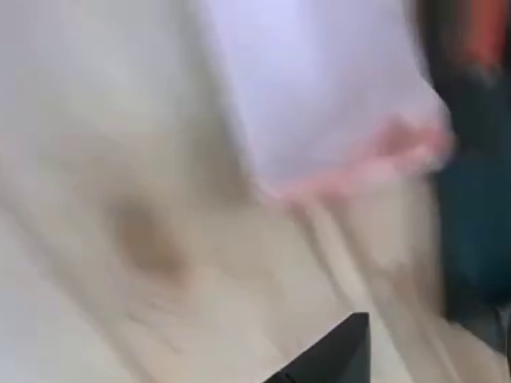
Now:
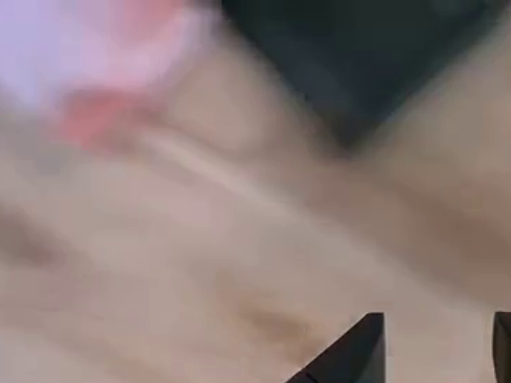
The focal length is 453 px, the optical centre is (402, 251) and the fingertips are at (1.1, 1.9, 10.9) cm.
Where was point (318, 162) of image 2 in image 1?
[426, 311]
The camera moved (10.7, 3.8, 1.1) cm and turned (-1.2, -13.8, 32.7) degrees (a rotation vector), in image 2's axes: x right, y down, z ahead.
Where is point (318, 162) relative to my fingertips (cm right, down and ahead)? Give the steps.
Match in image 1: (426, 311)
Lens distortion: small
Corrected for the turn = (426, 311) rotated by (1.2, 13.8, -32.7) degrees = (561, 250)
Parallax in x = 561 - 318 = 243 px
Pixels from centre = 561 - 402 = 159 px
Depth = (focal length * move right - pixels from centre * move ahead) / parallax = (453 * 10.7 - 159 * 1.1) / 243 = (4847.1 - 174.9) / 243 = 4672.2 / 243 = 19.2 cm
Right of the camera = (x - centre x) * depth / focal length = (318 - 402) * 19.2 / 453 = -3.6 cm
Down from the camera = (y - centre y) * depth / focal length = (162 - 251) * 19.2 / 453 = -3.8 cm
Offset = (right, down, depth) - fingertips = (-3.6, -3.8, 19.2) - (1.1, 1.9, 10.9) = (-4.7, -5.7, 8.3) cm
Is that point where the fingertips would close? no
